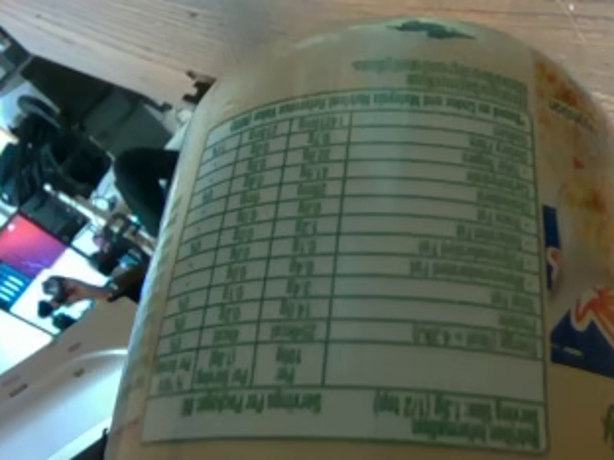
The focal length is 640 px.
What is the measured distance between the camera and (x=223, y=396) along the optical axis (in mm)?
69

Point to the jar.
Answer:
(394,248)

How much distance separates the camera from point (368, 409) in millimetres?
63

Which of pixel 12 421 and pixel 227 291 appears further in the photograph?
pixel 12 421

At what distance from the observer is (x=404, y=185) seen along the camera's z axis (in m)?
0.07

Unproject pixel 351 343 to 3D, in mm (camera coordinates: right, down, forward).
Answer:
(5, 12, 66)

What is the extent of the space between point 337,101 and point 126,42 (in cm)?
49.5

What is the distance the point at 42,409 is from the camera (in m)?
0.32

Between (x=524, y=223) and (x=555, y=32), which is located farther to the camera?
(x=555, y=32)

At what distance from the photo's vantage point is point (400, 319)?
6.6 cm

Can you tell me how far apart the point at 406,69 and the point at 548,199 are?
0.02 m

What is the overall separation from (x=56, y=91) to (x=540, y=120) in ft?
11.59

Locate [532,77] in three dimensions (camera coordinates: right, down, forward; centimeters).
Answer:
(3.0, -2.0, 8.1)

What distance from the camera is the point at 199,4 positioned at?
384 mm

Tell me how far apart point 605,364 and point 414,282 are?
2.5 cm

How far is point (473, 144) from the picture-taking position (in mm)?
74

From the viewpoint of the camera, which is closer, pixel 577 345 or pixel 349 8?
pixel 577 345

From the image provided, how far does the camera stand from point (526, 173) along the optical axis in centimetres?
7.4
